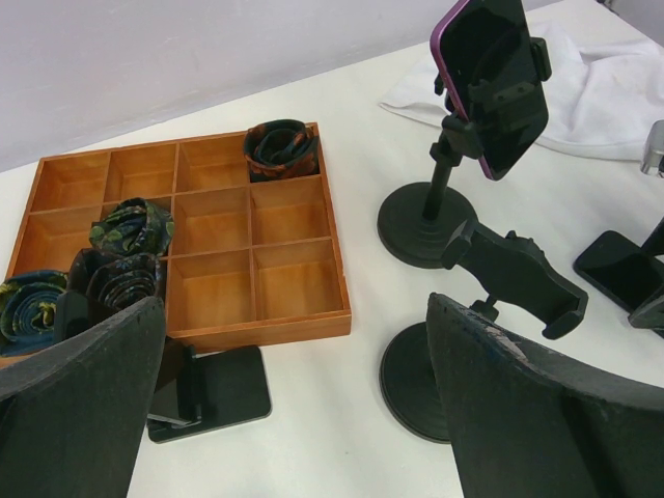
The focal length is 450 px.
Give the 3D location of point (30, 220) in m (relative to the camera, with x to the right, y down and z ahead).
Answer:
(-0.338, -0.032, 0.477)

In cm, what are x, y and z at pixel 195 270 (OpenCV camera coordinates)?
(-14.7, 2.3, 47.2)

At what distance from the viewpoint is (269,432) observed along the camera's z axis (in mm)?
403

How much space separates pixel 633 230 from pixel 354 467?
398mm

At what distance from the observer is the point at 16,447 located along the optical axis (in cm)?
6.7

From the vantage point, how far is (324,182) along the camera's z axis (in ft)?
1.630

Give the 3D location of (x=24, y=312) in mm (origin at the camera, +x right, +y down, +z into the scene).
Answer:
(-304, 63, 420)

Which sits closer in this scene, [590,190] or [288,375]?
[288,375]

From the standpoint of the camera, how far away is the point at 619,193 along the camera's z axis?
54.3cm

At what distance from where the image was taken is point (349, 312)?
414 millimetres

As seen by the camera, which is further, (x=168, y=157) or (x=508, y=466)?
(x=168, y=157)

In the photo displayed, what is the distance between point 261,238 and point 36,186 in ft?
0.899

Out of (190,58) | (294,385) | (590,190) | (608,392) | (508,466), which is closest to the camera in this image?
(608,392)

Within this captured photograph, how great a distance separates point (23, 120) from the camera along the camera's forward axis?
1.820 ft

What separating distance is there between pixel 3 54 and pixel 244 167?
0.303 meters

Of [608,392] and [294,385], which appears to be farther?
[294,385]

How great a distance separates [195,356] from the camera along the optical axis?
1.427ft

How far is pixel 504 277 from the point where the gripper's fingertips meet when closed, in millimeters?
158

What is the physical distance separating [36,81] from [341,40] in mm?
416

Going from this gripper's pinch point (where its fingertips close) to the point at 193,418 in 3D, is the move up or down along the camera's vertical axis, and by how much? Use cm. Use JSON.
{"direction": "down", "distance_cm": 12.5}

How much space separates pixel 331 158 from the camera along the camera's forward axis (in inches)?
22.91

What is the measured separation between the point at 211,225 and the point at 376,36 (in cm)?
39.7

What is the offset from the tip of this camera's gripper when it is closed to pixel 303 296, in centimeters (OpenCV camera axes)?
(-1.8, 3.1, 32.3)

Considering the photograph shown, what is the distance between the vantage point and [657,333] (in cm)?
45.0

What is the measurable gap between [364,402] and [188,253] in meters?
0.226

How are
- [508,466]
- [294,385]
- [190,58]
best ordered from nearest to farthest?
[508,466]
[294,385]
[190,58]

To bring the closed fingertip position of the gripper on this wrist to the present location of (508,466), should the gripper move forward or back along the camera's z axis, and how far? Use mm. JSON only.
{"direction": "back", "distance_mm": 56}
